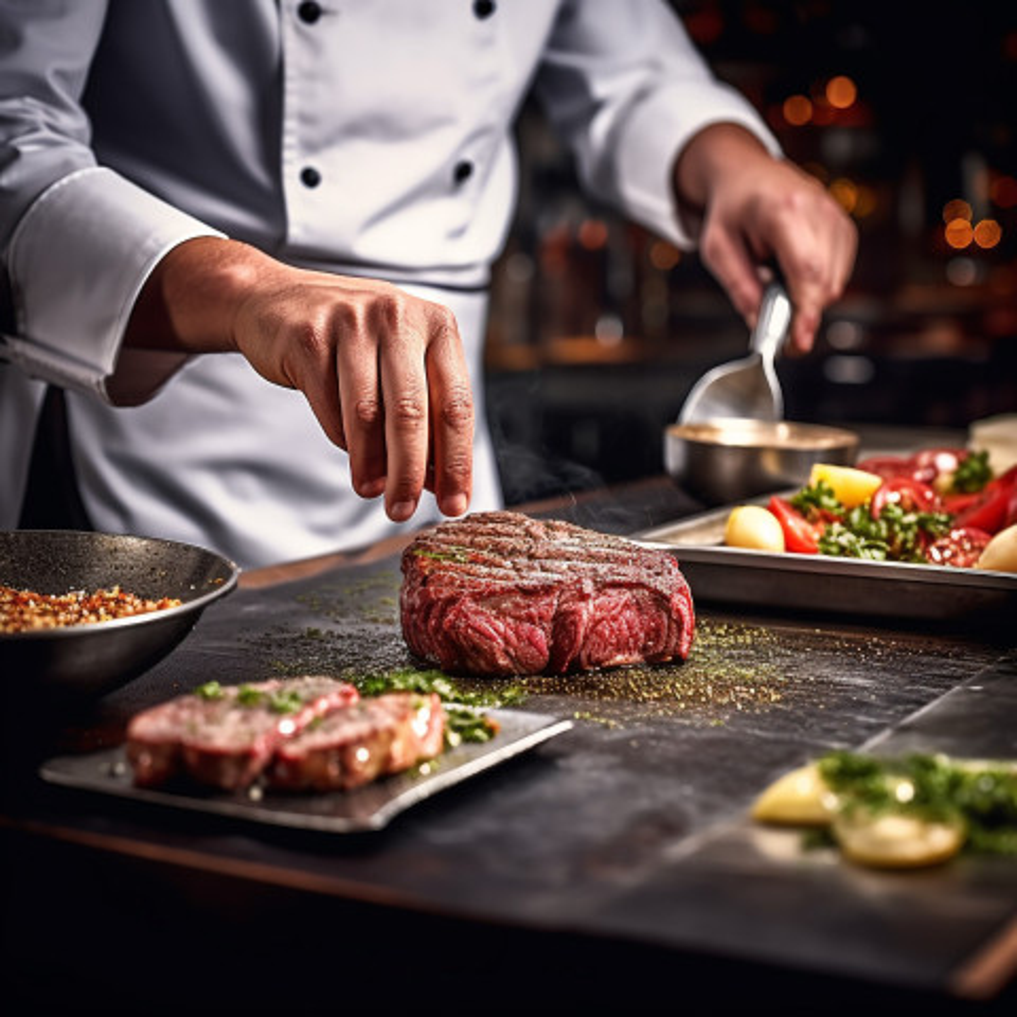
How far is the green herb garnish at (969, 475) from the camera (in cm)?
251.8
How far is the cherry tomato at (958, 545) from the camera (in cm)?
209.8
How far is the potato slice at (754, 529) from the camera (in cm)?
210.0
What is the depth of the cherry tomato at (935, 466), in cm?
257.4
